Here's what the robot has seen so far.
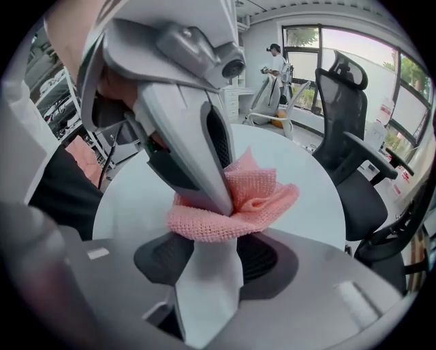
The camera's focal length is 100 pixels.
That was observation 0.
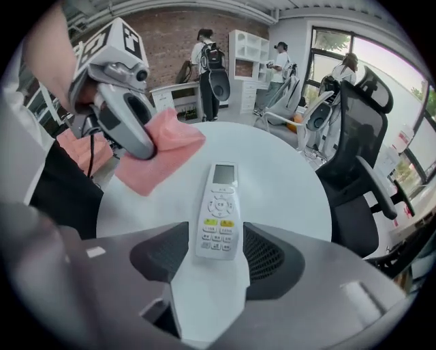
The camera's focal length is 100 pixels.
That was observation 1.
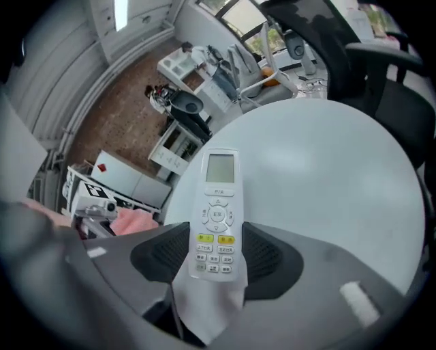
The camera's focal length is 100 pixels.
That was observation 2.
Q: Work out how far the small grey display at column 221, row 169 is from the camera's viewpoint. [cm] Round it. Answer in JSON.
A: {"value_cm": 11}
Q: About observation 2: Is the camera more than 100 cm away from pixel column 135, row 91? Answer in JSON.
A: {"value": true}
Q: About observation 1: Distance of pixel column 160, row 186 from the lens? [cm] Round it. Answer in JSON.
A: {"value_cm": 18}
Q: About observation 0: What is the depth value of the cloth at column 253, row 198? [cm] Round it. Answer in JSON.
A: {"value_cm": 9}
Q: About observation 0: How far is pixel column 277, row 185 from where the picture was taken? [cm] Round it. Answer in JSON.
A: {"value_cm": 8}
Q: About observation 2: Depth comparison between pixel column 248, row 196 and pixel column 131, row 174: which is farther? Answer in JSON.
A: {"value": "pixel column 131, row 174"}
